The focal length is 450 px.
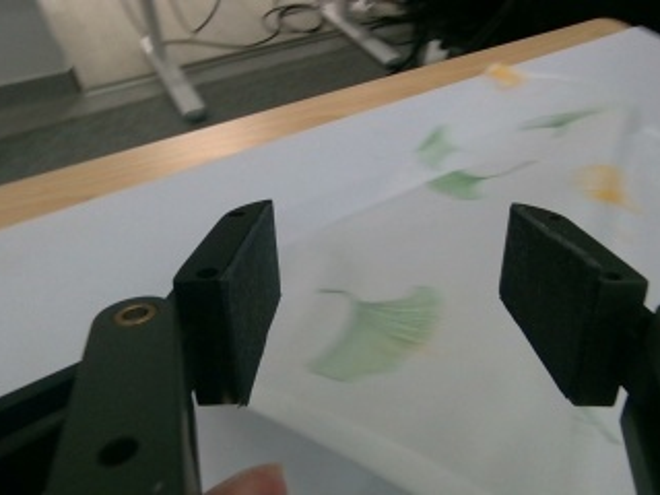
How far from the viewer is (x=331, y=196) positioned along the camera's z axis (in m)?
0.298

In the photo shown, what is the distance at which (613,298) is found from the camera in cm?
7.6

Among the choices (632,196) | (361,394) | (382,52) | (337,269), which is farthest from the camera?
(382,52)

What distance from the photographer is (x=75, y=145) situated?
1271mm

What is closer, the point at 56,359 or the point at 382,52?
the point at 56,359

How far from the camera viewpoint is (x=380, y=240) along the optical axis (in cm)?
27.7

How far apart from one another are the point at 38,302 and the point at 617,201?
373 millimetres

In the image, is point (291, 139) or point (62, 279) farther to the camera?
point (291, 139)

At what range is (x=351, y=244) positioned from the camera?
0.273 meters

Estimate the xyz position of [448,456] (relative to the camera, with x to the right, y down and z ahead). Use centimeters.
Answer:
(5.3, 9.4, 19.6)

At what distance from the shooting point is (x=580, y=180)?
0.324m

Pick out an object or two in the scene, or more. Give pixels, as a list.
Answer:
- leaf-printed mesh (378,331)

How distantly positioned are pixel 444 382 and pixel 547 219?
5.56 inches

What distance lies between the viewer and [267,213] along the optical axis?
0.106 meters

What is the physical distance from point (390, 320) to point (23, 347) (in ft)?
0.599

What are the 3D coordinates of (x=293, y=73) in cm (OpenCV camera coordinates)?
(-12.5, -61.9, 159.2)

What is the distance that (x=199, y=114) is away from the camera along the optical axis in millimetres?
1368

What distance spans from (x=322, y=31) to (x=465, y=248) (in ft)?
5.855
